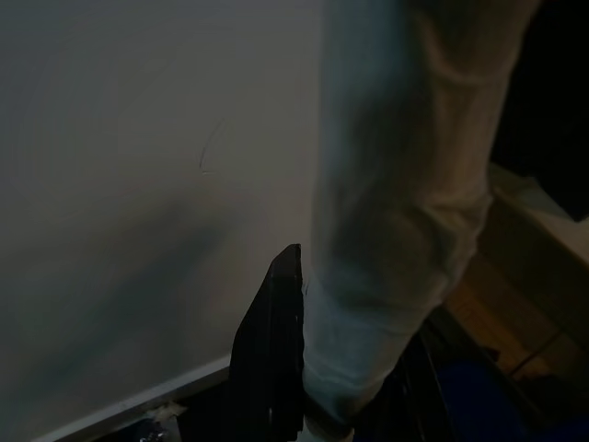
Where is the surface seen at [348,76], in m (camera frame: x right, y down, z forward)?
(0.007, -0.019, 0.049)

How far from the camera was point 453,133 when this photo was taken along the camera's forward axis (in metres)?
0.05

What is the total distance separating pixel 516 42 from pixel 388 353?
1.91 inches

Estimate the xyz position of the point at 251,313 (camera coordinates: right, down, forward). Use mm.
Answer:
(-10, 19, 78)

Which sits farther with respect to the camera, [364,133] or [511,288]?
[511,288]

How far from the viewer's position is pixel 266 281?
3.32 inches

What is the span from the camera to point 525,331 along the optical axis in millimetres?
865

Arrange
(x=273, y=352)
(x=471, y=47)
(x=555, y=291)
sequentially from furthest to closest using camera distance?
(x=555, y=291), (x=273, y=352), (x=471, y=47)

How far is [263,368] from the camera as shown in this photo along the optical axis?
2.56 inches

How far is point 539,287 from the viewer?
2.790ft

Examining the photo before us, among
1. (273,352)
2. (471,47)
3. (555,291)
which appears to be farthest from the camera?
(555,291)

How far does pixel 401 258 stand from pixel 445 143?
1.8 cm

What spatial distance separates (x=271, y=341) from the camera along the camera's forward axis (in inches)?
2.71

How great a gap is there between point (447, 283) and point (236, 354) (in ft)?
0.14

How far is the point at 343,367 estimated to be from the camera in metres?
0.06

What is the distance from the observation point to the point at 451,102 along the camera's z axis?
0.154ft

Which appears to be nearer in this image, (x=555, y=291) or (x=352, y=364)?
(x=352, y=364)

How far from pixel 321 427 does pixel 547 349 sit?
1.00 meters

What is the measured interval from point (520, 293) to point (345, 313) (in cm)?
96.5

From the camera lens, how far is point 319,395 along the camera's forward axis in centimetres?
6.7

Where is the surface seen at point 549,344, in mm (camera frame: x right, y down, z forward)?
(579, 286, 853)

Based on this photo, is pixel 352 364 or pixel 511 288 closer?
pixel 352 364

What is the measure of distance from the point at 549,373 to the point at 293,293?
3.358 ft
